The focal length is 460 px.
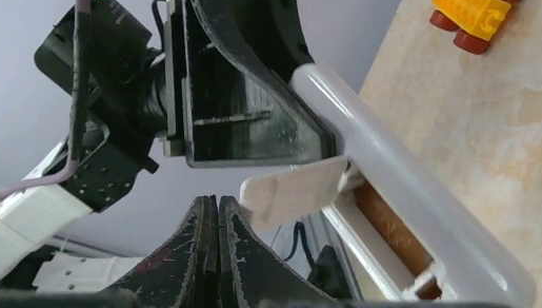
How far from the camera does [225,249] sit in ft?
0.320

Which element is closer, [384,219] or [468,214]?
[468,214]

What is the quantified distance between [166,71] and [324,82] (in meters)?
0.097

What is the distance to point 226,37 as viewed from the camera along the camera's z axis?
22.4 centimetres

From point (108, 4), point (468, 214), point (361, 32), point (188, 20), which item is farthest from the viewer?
point (361, 32)

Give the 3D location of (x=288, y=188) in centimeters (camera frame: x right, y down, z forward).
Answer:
(0.6, 1.3, 17.3)

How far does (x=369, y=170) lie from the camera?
185mm

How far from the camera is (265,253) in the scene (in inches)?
3.78

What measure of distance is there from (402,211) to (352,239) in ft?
0.102

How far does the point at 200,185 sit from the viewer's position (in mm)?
774

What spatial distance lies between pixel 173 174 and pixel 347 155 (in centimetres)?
60.4

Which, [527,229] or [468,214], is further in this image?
[527,229]

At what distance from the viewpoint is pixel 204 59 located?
23.6 cm

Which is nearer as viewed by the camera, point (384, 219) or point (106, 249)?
point (384, 219)

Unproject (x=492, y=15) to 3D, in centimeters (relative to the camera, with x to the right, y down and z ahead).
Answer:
(17.5, -11.1, 37.6)

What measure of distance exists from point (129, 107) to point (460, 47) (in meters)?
0.316

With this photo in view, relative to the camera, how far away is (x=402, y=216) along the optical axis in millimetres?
174

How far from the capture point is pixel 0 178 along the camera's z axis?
0.740 m

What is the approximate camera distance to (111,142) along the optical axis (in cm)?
32.2

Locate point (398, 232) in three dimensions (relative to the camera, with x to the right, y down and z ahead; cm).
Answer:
(5.0, 3.1, 18.5)

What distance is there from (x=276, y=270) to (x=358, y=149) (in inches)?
4.32

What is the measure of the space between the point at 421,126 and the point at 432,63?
69 mm

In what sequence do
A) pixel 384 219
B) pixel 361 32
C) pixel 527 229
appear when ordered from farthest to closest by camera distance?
1. pixel 361 32
2. pixel 527 229
3. pixel 384 219
